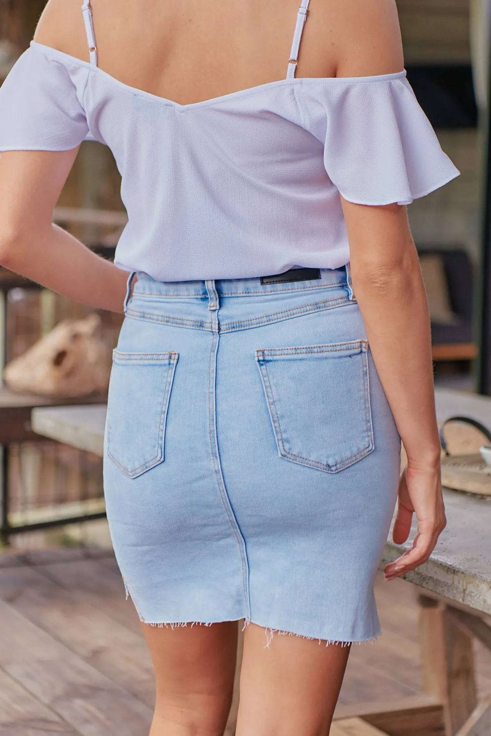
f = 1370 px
Input: How long would a straight line from the ruffled sleeve @ (x=381, y=143) to point (x=212, y=142) be?
(A) 0.30 meters (B) 0.21 meters (C) 0.11 meters (D) 0.15 meters
Output: B
Input: Estimate the camera's range to the ruffled sleeve @ (x=381, y=143).
(A) 7.81 meters (B) 0.81 meters (C) 1.73 meters (D) 3.67 meters
Output: C
Input: Distance from camera: which is greater, point (x=212, y=142) or point (x=95, y=294)?
(A) point (x=95, y=294) (B) point (x=212, y=142)
Output: A
Input: How far is point (x=299, y=10) from me, looking through this camera?
(A) 1.67 meters (B) 0.82 meters
Output: A
Input: So how far is point (x=299, y=10) from point (x=95, y=294)?
(A) 0.66 meters (B) 1.08 meters
Output: A
Input: From the camera, how far is point (x=360, y=245)?
(A) 0.95 meters (B) 0.28 meters (C) 1.74 meters (D) 0.52 meters
Output: C
